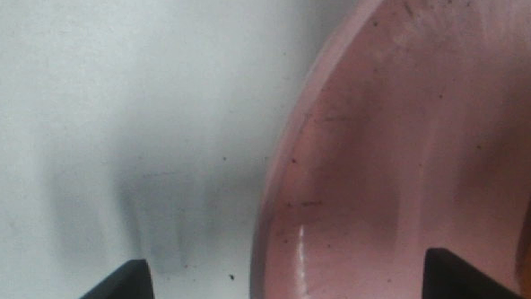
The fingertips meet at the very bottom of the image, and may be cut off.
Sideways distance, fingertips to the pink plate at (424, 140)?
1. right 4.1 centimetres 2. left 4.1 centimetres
1
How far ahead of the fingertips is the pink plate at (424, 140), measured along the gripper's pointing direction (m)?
0.020 metres.
